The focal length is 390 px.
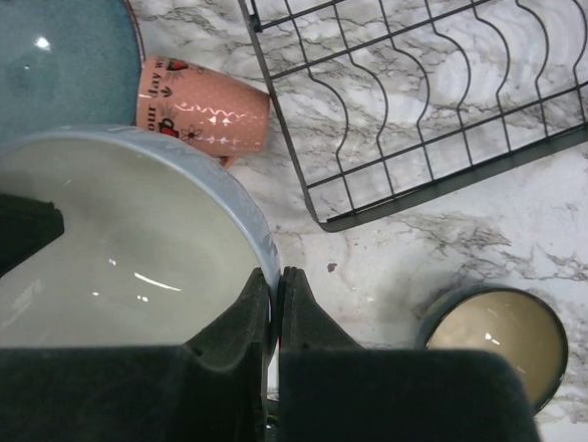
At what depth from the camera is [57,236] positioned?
16.2 cm

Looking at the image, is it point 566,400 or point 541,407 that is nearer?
point 541,407

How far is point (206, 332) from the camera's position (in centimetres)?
8.7

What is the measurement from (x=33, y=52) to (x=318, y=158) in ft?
0.74

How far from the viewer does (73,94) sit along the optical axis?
286 millimetres

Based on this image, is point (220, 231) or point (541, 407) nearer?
point (220, 231)

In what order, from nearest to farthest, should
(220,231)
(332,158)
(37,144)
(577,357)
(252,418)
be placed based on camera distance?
(252,418) < (37,144) < (220,231) < (332,158) < (577,357)

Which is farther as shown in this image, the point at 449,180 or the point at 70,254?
the point at 449,180

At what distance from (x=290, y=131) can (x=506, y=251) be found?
231 mm

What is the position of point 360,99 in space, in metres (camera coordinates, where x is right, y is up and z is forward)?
(0.057, 0.104, 0.338)

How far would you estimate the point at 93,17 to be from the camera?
272 millimetres

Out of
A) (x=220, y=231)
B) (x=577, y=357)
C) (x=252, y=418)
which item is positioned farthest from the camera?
(x=577, y=357)

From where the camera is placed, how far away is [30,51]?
0.28 m

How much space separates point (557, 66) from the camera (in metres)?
0.34

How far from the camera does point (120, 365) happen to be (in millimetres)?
33

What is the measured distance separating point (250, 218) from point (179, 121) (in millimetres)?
171

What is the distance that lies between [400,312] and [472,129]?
180 mm

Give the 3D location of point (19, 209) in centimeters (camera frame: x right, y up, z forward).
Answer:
(-9.7, 0.4, 13.9)

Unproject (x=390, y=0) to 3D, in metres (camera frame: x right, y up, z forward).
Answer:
(0.081, 0.184, 0.327)

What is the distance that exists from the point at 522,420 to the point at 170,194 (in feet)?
0.50

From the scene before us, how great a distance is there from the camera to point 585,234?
0.37m

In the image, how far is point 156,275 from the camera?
0.613 ft

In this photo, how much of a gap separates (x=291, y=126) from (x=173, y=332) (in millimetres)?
210
